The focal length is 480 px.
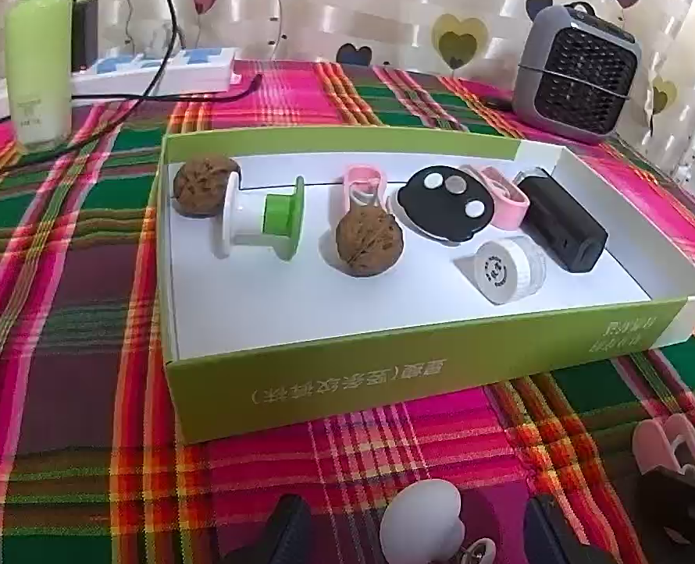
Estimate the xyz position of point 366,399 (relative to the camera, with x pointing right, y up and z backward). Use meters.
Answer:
(0.006, -0.035, -0.143)

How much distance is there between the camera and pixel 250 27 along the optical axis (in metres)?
0.488

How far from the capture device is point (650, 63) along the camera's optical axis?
52.6 centimetres

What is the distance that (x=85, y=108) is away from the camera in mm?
345

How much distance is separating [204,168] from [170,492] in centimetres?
14.4

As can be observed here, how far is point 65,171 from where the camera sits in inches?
10.14

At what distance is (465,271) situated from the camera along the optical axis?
0.707ft

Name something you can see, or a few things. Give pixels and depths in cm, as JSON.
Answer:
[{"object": "walnut", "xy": [207, 185], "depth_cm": 21.0}, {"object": "shallow green-and-white box", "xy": [340, 384], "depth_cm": 13.5}, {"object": "plaid tablecloth", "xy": [27, 399], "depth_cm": 13.5}, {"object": "white-and-green spool", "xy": [261, 218], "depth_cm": 19.3}, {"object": "pink clip", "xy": [668, 442], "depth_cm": 13.4}, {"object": "white mushroom-shaped knob", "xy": [422, 536], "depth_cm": 9.9}]

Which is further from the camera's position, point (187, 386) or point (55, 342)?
point (55, 342)

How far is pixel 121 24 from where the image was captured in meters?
0.468

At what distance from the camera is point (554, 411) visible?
15.8 cm

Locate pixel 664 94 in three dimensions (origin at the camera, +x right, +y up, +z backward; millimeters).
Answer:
(473, 329, -602)

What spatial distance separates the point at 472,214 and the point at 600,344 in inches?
3.49

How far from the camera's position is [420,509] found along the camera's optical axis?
0.103 m

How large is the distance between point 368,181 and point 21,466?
0.192 m

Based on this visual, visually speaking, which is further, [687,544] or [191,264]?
[191,264]

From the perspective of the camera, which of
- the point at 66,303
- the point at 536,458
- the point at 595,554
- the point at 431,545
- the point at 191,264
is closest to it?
the point at 595,554

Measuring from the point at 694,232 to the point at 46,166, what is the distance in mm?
491
